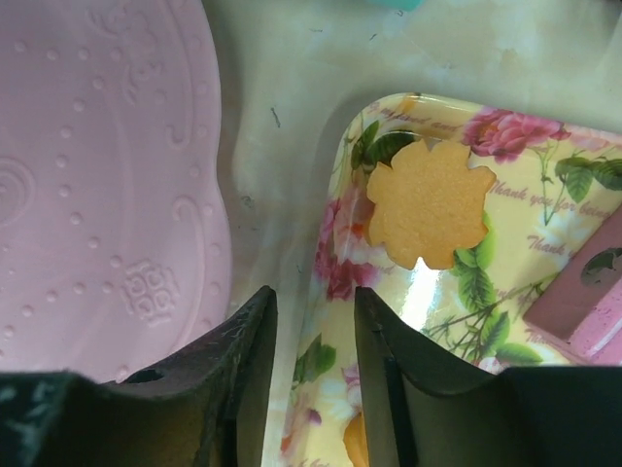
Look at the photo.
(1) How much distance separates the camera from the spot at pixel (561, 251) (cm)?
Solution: 15.4
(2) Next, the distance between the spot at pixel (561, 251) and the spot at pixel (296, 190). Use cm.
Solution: 10.2
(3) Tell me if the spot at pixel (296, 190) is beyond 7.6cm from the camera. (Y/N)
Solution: Y
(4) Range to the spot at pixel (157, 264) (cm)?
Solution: 14.4
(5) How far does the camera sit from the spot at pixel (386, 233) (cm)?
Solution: 13.8
